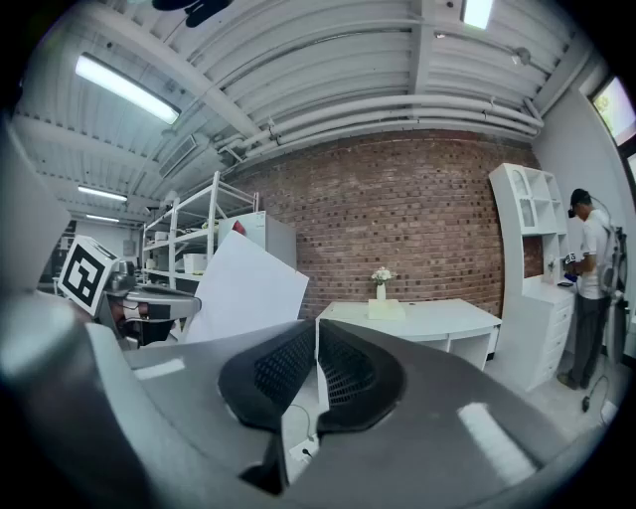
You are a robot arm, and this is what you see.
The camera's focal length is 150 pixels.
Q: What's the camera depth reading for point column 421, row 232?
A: approximately 1.19 meters
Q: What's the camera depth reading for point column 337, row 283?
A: approximately 1.42 meters
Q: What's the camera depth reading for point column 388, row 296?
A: approximately 1.26 meters
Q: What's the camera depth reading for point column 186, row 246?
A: approximately 1.63 meters
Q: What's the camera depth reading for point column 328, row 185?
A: approximately 1.50 meters
